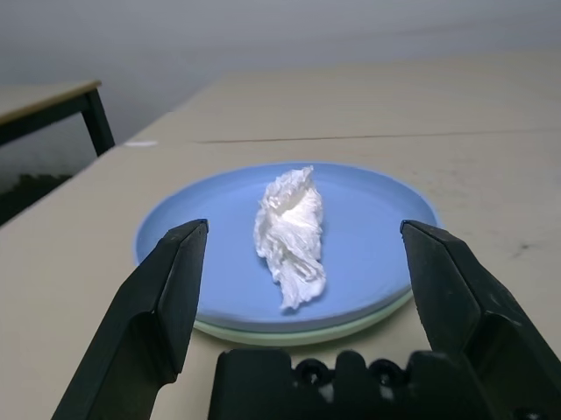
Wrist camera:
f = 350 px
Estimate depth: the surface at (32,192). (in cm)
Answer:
About 166.1 centimetres.
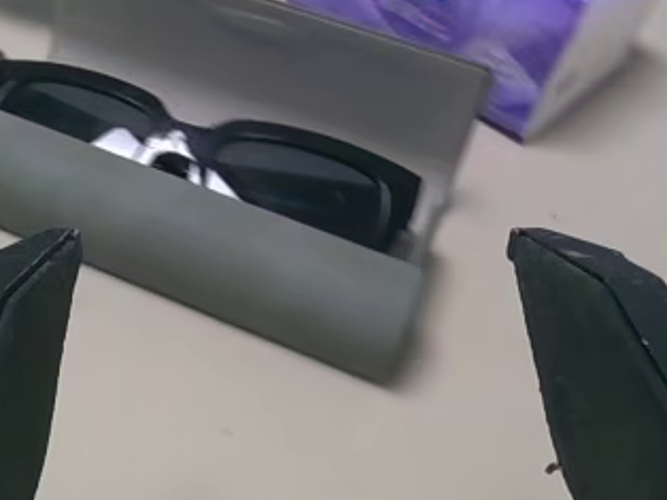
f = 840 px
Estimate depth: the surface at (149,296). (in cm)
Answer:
About 22.9 centimetres.
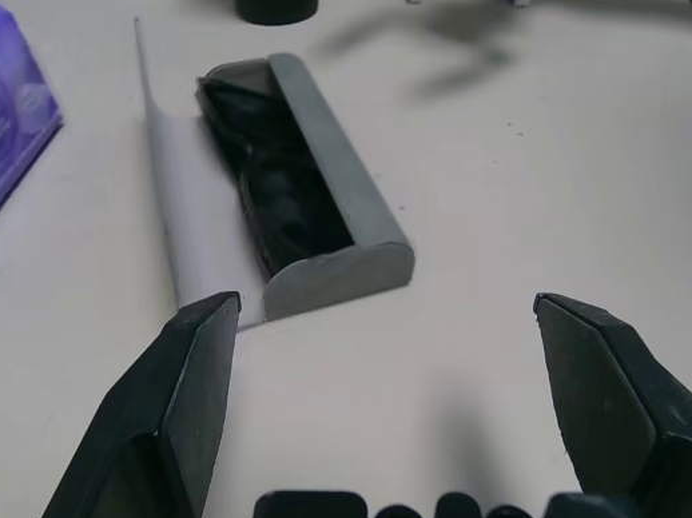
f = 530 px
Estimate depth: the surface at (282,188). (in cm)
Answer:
About 20.2 centimetres.
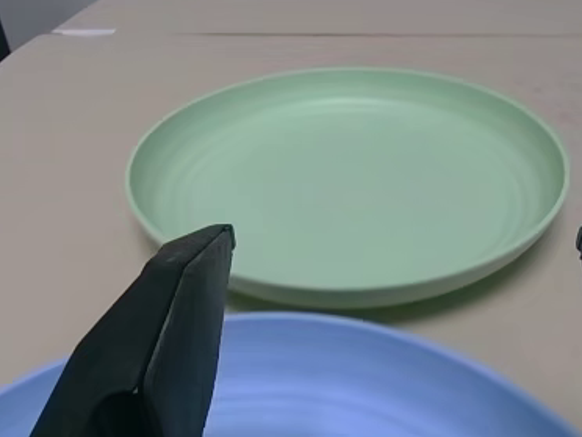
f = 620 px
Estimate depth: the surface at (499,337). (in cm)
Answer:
About 20.4 centimetres.
